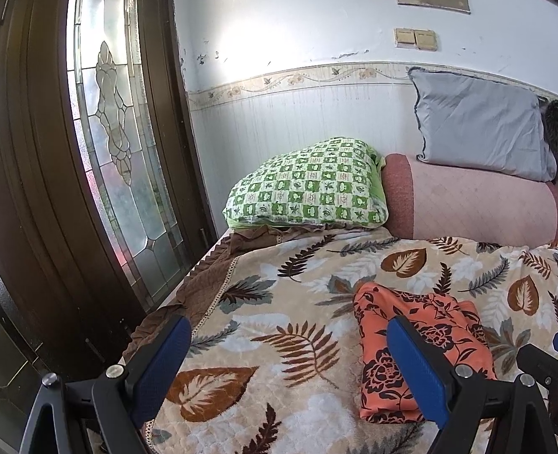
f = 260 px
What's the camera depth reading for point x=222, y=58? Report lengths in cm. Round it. ~101 cm
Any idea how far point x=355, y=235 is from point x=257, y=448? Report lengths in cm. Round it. ~60 cm
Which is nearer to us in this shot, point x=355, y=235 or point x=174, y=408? point x=174, y=408
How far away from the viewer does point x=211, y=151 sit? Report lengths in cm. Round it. ~125 cm
